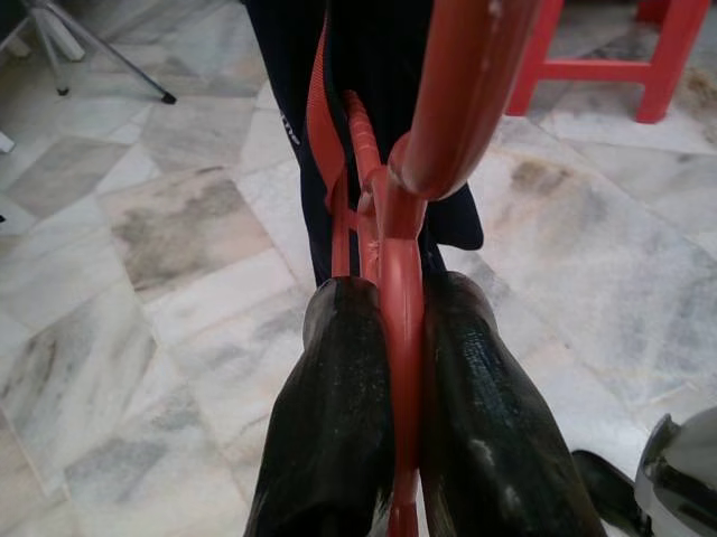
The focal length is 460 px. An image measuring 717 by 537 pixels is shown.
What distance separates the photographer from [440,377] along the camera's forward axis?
0.212 ft

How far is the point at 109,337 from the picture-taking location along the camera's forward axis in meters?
0.966

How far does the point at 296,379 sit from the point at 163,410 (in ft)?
3.054

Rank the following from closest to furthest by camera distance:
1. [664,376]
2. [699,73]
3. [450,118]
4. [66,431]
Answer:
[450,118] → [664,376] → [66,431] → [699,73]

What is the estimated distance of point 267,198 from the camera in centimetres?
107.5

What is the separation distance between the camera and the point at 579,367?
2.606 feet

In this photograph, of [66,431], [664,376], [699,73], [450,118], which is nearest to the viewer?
[450,118]

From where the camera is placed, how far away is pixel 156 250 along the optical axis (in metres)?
1.055

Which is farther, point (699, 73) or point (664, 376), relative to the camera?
point (699, 73)

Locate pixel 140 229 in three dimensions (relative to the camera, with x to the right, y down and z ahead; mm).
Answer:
(-543, -91, 1091)

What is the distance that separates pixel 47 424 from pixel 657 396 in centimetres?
113.0

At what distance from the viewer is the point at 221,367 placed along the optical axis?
89.5 cm

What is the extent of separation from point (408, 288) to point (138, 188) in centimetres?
124.5

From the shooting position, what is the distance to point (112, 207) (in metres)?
1.140

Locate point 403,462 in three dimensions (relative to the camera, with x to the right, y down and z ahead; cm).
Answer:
(0.6, 3.1, 7.3)

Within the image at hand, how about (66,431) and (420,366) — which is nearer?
(420,366)

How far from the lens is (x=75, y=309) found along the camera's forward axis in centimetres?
101.4

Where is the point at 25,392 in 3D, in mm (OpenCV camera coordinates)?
(-709, 260, 939)

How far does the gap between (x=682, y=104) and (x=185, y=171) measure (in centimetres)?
119.2

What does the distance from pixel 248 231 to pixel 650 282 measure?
0.831 meters

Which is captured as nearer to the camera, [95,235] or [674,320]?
[674,320]

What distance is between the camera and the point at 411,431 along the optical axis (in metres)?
0.072

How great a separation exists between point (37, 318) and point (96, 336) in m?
0.173
